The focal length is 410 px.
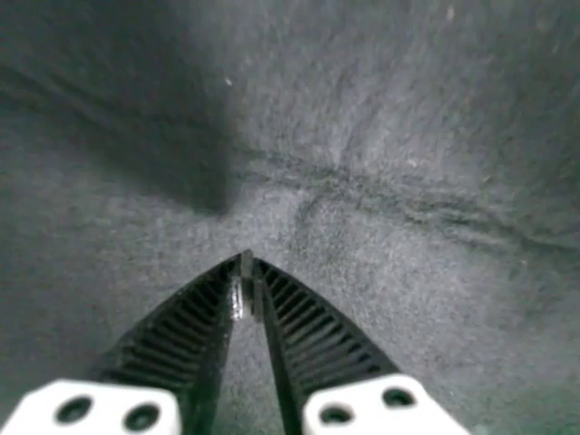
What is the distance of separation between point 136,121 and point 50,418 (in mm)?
82

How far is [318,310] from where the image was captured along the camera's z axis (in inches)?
4.04

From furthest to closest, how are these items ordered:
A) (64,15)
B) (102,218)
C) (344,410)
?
(102,218) → (64,15) → (344,410)

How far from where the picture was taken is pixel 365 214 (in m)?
0.13

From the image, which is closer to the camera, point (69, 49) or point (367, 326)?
point (69, 49)

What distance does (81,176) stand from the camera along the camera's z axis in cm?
12.9

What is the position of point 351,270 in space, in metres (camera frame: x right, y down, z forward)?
(0.021, 0.019, 0.142)

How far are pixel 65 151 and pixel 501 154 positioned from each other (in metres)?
0.13

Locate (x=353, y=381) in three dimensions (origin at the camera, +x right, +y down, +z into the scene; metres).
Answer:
(0.013, 0.033, 0.083)

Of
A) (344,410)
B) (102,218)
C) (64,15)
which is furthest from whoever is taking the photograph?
(102,218)

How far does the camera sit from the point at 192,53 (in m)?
0.11

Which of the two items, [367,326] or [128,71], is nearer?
[128,71]

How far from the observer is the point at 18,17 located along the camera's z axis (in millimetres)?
110

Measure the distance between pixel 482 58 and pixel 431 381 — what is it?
12.0 cm

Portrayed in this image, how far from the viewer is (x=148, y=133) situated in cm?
12.3

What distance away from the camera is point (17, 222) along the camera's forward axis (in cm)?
13.5

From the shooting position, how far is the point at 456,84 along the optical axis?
11.7cm

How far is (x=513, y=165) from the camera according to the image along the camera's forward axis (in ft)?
0.41

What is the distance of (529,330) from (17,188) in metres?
0.18

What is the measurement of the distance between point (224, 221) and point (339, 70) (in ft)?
0.19

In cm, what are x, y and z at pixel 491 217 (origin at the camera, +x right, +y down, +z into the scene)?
(6.6, 0.1, 13.4)

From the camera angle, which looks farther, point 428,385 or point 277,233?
point 428,385
